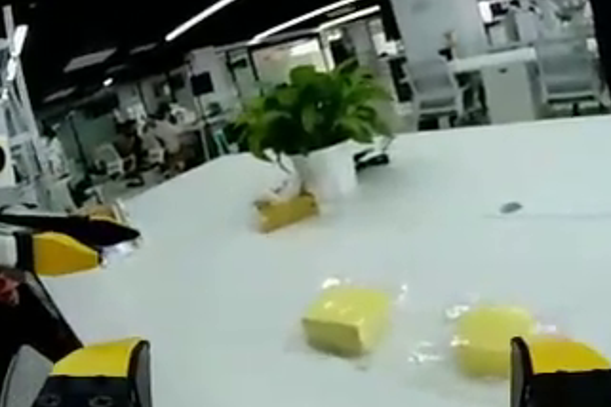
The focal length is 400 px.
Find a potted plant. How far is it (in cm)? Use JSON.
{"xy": [303, 122], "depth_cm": 82.5}
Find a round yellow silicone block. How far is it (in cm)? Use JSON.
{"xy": [490, 326], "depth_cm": 35.2}
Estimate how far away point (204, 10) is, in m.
5.166
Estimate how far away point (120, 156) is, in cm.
545.6
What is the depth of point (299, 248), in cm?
75.2
